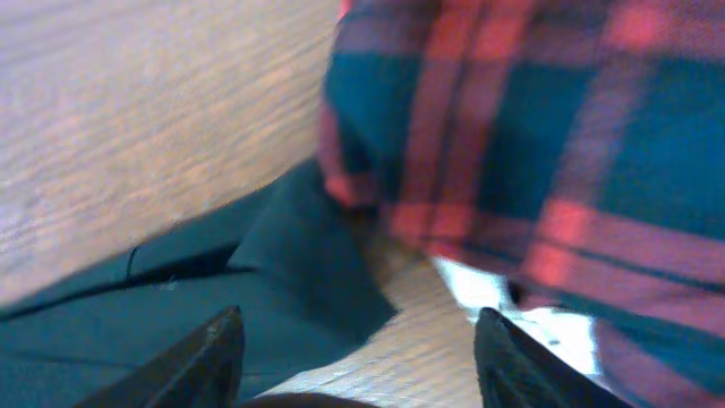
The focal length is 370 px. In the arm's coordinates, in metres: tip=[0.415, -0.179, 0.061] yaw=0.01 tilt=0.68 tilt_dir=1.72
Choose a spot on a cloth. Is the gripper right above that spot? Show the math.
Cloth: pixel (522, 130)
Going straight down, the gripper lands at: (376, 320)
Offset right in the image ≈ 0.051 m
Offset up in the image ≈ 0.061 m
Image right, in the arm's axes = (cos(yaw), sin(yaw)) = (cos(0.01), sin(0.01)) = (1.000, 0.010)
Image up, in the arm's axes = (-sin(yaw), cos(yaw)) = (-0.010, 1.000)
Move = offset right × image right + offset up × image up = 0.051 × (1.000, 0.010) + 0.061 × (-0.010, 1.000) = (0.050, 0.062) m
Goal = tip + move = (0.415, -0.179) + (0.050, 0.062) = (0.465, -0.117) m
Length of the move = √(0.050² + 0.062²) = 0.080 m
Lined up (within 0.02 m)? 0.080 ≥ 0.02, so no
